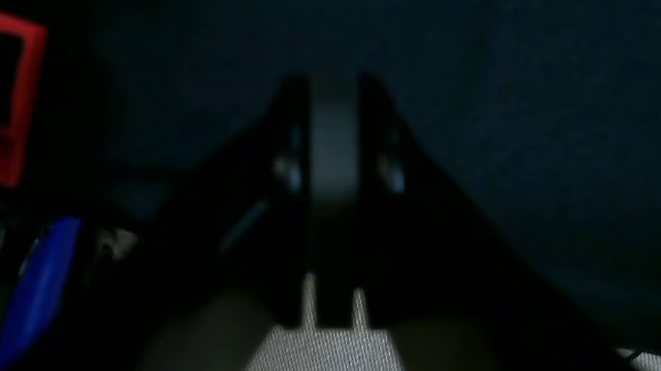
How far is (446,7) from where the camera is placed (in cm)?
17.9

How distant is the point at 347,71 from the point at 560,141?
7.0cm

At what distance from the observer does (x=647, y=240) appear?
0.192 metres

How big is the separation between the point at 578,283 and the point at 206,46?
143 mm

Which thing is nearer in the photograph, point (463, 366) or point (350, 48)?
point (463, 366)

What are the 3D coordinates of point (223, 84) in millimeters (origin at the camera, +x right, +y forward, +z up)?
(-35, 194, 33)

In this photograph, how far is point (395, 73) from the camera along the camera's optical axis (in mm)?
186

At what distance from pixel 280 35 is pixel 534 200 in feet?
0.315

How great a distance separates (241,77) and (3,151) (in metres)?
0.081

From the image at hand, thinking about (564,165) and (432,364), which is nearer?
(432,364)

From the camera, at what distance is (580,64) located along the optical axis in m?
0.179

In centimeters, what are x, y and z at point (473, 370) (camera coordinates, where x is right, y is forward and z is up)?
(1.6, 6.8, -2.0)

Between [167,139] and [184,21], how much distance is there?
4.0 cm

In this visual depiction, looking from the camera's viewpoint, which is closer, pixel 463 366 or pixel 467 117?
pixel 463 366

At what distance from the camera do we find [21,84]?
0.189m

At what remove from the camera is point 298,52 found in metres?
0.188

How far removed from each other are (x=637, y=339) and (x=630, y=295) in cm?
1.6

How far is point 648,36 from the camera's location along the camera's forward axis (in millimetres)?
175

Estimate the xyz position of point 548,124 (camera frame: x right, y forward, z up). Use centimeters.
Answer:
(6.7, 18.5, 1.9)

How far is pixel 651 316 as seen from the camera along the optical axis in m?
0.198

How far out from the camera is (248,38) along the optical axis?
0.189 metres
